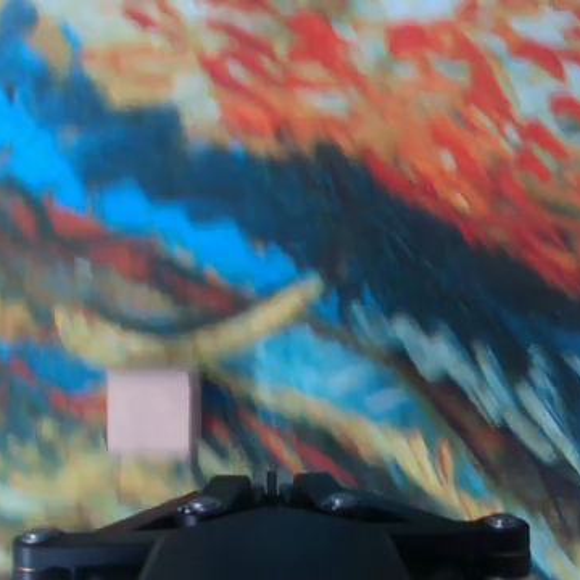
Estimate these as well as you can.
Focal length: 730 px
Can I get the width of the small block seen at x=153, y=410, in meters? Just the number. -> 0.033
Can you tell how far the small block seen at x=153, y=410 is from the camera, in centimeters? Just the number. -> 25.9
